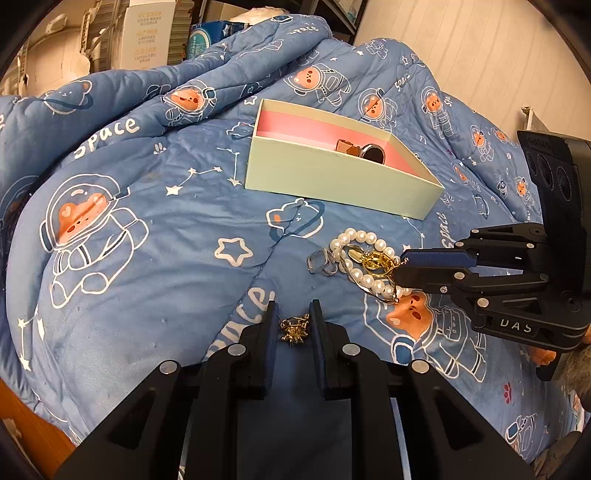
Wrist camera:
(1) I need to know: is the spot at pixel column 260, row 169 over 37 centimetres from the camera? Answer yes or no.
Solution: no
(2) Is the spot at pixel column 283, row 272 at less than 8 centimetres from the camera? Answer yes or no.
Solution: no
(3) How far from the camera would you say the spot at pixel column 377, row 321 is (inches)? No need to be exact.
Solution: Somewhere near 5 inches.
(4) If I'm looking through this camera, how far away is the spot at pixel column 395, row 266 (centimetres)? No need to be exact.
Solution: Its depth is about 15 centimetres.
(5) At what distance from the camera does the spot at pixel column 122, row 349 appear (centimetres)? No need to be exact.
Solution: The depth is 7 centimetres.
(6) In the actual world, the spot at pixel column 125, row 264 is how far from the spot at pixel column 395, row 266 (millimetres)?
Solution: Somewhere around 169 millimetres.
